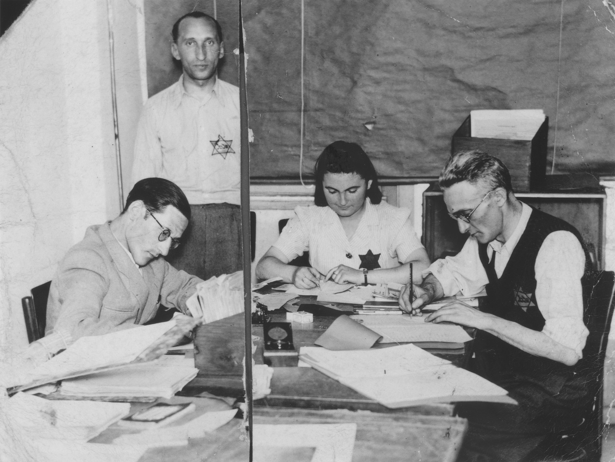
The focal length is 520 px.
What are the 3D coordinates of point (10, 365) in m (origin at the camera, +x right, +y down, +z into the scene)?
(-1.03, 0.47, 1.80)

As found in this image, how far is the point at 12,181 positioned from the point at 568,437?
214 cm

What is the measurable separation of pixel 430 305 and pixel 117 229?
1127 millimetres

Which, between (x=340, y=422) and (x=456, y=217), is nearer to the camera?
(x=340, y=422)

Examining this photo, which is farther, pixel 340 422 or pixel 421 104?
pixel 421 104

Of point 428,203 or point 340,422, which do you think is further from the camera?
point 428,203

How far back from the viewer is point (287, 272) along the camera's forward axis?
1.99m

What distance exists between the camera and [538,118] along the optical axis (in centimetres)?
178

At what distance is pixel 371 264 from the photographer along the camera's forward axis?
2.03 metres

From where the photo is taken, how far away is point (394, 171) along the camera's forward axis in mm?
1925

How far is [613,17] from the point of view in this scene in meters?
1.75

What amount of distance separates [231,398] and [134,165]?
871 mm

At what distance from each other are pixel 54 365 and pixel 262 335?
714mm

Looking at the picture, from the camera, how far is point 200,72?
176cm

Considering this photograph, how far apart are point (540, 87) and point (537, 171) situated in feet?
0.94

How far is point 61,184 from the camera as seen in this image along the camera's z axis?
177cm

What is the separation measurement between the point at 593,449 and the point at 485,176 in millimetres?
1071

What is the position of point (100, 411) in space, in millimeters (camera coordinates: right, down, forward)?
(-664, 580, 1654)

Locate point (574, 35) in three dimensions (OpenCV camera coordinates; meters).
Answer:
(0.90, -0.66, 1.75)

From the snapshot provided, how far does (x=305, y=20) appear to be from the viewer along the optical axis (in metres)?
1.79

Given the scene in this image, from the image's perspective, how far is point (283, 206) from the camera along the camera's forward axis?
1955 millimetres
